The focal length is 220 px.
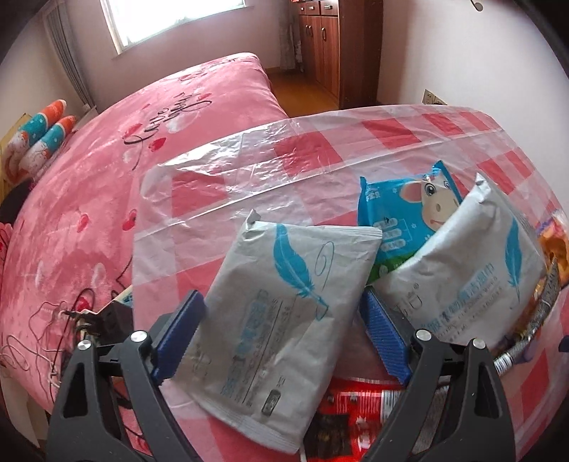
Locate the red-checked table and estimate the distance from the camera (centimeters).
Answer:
(302,149), 21.0 centimeters

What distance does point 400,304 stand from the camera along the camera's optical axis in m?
0.102

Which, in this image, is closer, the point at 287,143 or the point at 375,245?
the point at 375,245

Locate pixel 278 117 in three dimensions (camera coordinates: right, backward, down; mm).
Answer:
(-6, -440, -256)

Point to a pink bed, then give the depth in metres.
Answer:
(160,142), 0.441 metres

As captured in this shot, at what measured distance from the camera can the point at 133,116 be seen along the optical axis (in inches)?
25.71

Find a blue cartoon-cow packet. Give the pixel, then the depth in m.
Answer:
[405, 213], 0.124 m

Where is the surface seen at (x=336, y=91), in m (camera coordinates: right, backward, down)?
(0.386, -1.266, -0.982)

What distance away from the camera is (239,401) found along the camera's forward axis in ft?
0.308

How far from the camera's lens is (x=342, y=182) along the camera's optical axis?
0.181 metres

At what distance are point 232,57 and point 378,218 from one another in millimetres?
1345

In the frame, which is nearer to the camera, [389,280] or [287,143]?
[389,280]

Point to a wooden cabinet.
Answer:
[331,46]

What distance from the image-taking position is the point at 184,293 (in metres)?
0.145

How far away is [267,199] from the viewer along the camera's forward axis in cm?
18.1

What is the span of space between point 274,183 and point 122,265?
28.6cm

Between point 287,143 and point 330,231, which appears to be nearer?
point 330,231

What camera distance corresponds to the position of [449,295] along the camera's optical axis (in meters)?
0.091

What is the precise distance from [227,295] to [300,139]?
17.9 centimetres

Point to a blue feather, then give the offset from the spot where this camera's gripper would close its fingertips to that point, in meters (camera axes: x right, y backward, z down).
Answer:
(290, 261), offset (0.005, 0.018, -0.020)

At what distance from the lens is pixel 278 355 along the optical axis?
98 millimetres

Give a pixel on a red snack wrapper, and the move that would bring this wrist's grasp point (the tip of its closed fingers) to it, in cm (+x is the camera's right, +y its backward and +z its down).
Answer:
(359, 409), offset (3.8, 5.5, 5.2)

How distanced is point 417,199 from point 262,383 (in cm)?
14.6
